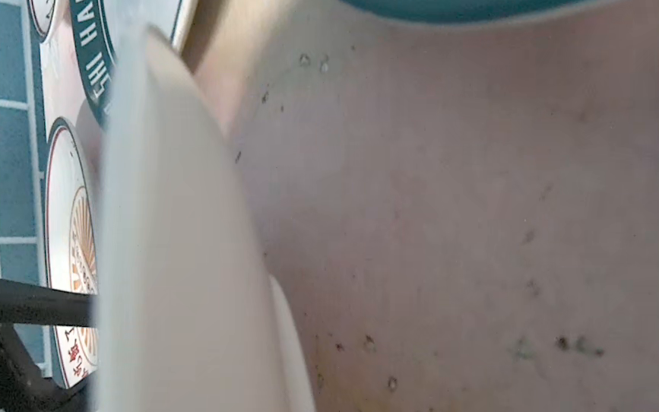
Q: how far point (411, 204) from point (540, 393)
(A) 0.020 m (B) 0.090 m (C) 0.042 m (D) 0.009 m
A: (C) 0.042 m
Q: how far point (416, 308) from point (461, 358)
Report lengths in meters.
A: 0.014 m
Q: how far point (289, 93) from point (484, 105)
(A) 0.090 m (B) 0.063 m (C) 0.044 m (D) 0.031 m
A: (B) 0.063 m
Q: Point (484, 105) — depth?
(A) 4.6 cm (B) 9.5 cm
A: (B) 9.5 cm
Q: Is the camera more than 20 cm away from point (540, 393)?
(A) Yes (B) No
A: (B) No
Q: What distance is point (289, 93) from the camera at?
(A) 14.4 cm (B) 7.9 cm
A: (A) 14.4 cm
